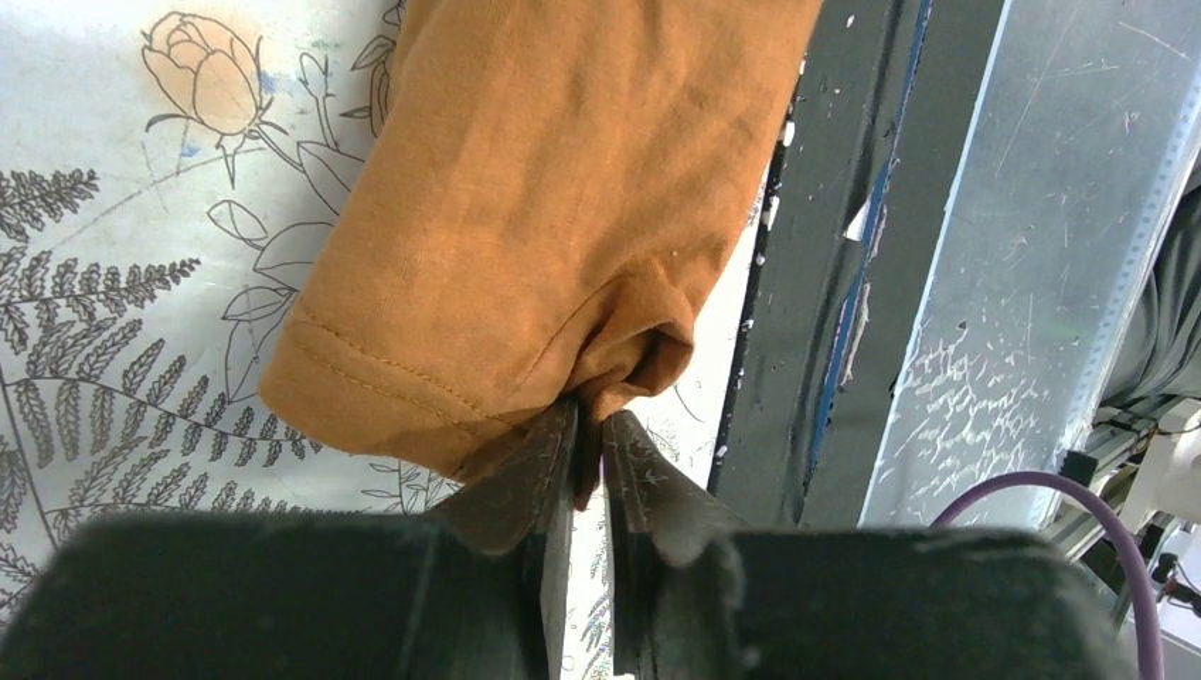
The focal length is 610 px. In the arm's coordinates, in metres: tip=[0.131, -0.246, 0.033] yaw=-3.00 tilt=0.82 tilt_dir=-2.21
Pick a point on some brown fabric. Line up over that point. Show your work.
Brown fabric: at (527, 254)
Where the gripper would land: (542, 391)
Gap right in the image ≈ -0.024 m
Gap up in the image ≈ 0.046 m
Image right, in the arm's axes = (cos(yaw), sin(yaw)) = (cos(-3.00), sin(-3.00)) = (-0.990, -0.141)
Image up, in the arm's axes = (-sin(yaw), cos(yaw)) = (0.141, -0.990)
Move = gap right × image right + gap up × image up = -0.024 × (-0.990, -0.141) + 0.046 × (0.141, -0.990) = (0.030, -0.042) m
Goal = tip + move = (0.131, -0.246) + (0.030, -0.042) = (0.161, -0.288) m
Distance to move = √(0.030² + (-0.042)²) = 0.052 m
Already lined up (within 0.02 m)? 0.052 ≥ 0.02, so no
